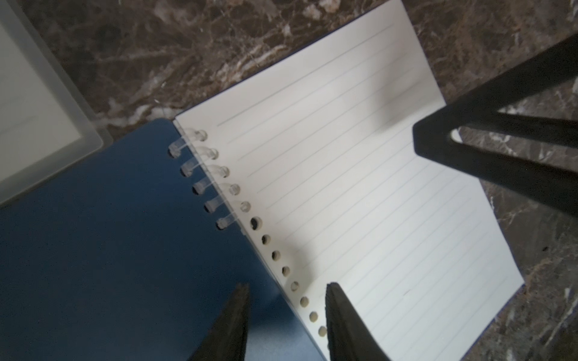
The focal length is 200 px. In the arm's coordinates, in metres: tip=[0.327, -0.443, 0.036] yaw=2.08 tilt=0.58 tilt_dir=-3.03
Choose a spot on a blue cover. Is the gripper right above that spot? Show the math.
Blue cover: pixel (121, 268)
Going straight down, the gripper lands at: (281, 283)
Gap right in the image ≈ -0.073 m
Gap up in the image ≈ 0.013 m
Image right, in the arm's axes = (cos(yaw), sin(yaw)) = (cos(2.08), sin(2.08)) = (-0.487, 0.873)
Image up, in the arm's axes = (-sin(yaw), cos(yaw)) = (-0.873, -0.487)
Move = gap right × image right + gap up × image up = -0.073 × (-0.487, 0.873) + 0.013 × (-0.873, -0.487) = (0.024, -0.070) m
Goal = tip + move = (0.327, -0.443) + (0.024, -0.070) = (0.351, -0.513) m
Distance to move = √(0.024² + (-0.070)²) = 0.074 m
Lined up (within 0.02 m)? 0.074 ≥ 0.02, so no
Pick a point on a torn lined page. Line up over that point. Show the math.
Torn lined page: pixel (376, 221)
Going straight down, the gripper lands at: (281, 283)
Gap right in the image ≈ 0.059 m
Gap up in the image ≈ 0.028 m
Image right, in the arm's axes = (cos(yaw), sin(yaw)) = (cos(2.08), sin(2.08)) = (-0.487, 0.873)
Image up, in the arm's axes = (-sin(yaw), cos(yaw)) = (-0.873, -0.487)
Move = gap right × image right + gap up × image up = 0.059 × (-0.487, 0.873) + 0.028 × (-0.873, -0.487) = (-0.053, 0.038) m
Goal = tip + move = (0.327, -0.443) + (-0.053, 0.038) = (0.274, -0.405) m
Distance to move = √((-0.053)² + 0.038²) = 0.065 m
Already lined up (within 0.02 m)? 0.065 ≥ 0.02, so no
